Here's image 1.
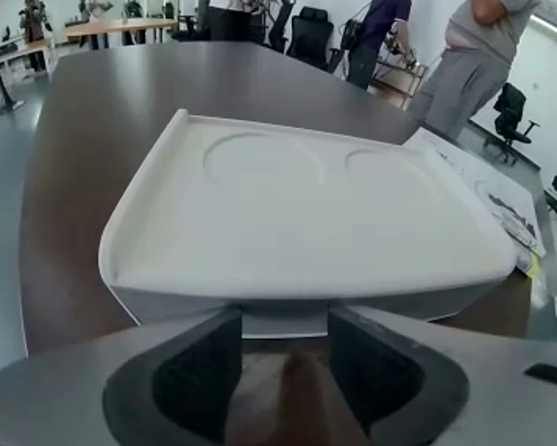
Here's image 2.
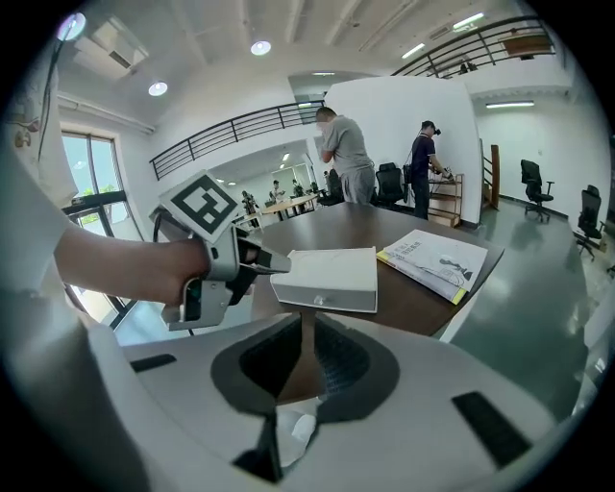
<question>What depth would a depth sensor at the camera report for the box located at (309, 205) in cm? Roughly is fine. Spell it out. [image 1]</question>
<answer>Fourteen centimetres.</answer>
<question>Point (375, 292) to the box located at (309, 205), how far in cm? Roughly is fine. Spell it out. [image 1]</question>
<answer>Six centimetres.</answer>
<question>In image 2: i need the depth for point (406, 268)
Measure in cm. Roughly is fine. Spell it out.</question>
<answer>Thirty-four centimetres.</answer>
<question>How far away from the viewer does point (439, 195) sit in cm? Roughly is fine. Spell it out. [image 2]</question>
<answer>One hundred eighty centimetres.</answer>
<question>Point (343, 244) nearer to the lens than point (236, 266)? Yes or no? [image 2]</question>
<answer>No.</answer>
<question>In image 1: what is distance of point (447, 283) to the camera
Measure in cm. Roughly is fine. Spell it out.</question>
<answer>Twelve centimetres.</answer>
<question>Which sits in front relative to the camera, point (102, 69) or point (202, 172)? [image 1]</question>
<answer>Point (202, 172).</answer>
